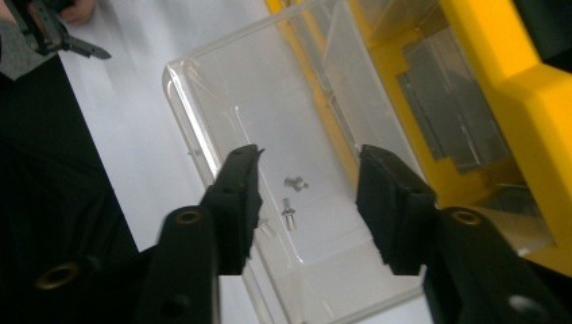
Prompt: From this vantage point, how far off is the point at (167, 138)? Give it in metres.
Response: About 0.404 m from the camera.

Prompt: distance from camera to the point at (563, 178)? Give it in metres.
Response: Roughly 0.093 m from the viewpoint.

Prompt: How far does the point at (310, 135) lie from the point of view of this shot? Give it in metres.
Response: Depth: 0.409 m.

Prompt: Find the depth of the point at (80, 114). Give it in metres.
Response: 0.460 m, roughly.

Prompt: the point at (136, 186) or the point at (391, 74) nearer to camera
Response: The point at (391, 74) is closer.

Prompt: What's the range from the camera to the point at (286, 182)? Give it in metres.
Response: Roughly 0.406 m from the viewpoint.

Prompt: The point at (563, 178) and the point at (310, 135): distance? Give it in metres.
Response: Close to 0.322 m.

